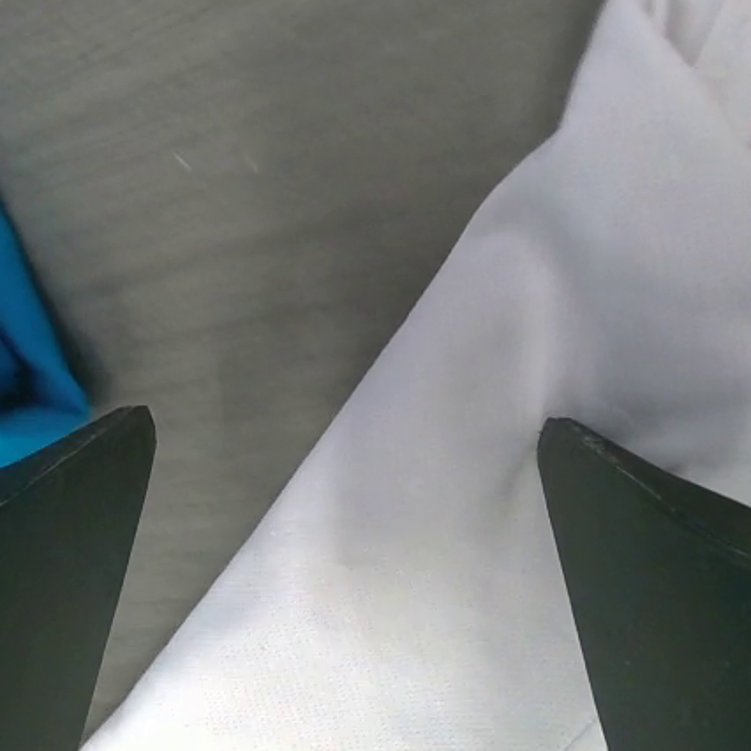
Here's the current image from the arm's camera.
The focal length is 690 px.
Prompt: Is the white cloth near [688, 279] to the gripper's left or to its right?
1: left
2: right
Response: 2: right

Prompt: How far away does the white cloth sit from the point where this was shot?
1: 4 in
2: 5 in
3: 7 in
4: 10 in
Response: 2: 5 in

